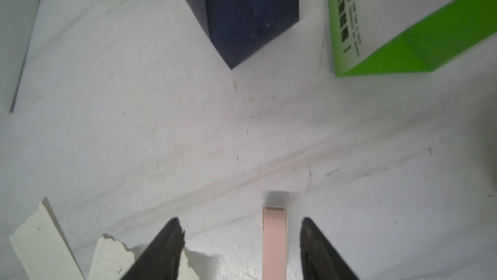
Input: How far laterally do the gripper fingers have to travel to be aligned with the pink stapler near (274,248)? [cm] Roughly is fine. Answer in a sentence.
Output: In the left-right direction, the pink stapler near (274,248) is displaced from the claw by 3 centimeters right.
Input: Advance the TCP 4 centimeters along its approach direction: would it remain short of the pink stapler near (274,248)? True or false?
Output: true
